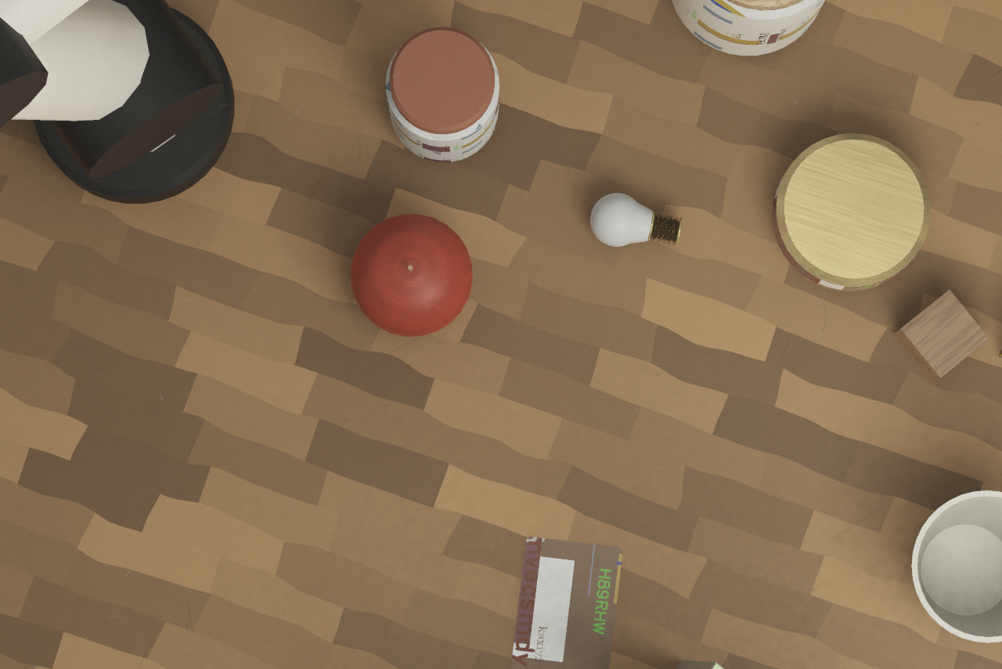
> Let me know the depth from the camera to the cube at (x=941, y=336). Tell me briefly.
Close to 1.95 m.
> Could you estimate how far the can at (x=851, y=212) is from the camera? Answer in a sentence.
That's 1.95 m.
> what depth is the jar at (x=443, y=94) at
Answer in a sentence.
It's about 1.88 m away.
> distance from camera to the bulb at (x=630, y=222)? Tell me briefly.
About 1.96 m.
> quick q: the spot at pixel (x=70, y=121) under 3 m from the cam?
yes
